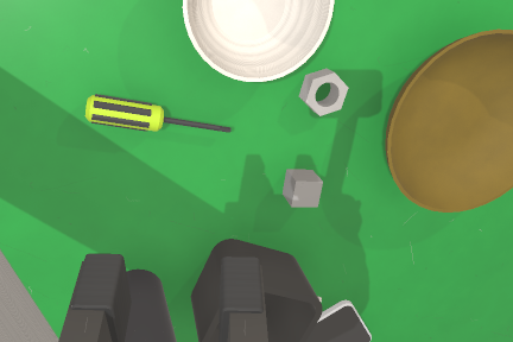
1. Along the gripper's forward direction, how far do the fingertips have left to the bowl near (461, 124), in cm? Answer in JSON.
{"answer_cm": 25.0}
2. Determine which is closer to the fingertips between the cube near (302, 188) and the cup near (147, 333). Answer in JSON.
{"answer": "cup"}
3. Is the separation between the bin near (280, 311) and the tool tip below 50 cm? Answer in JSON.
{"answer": true}
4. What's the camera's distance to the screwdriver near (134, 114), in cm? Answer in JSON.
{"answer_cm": 32.4}
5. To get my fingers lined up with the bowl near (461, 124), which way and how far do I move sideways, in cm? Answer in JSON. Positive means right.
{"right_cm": 23.6}
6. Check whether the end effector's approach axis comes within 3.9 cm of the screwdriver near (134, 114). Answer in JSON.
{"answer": false}
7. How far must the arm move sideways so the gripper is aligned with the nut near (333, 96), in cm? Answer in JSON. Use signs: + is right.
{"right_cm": 10.7}
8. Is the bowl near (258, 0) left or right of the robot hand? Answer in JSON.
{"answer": "right"}
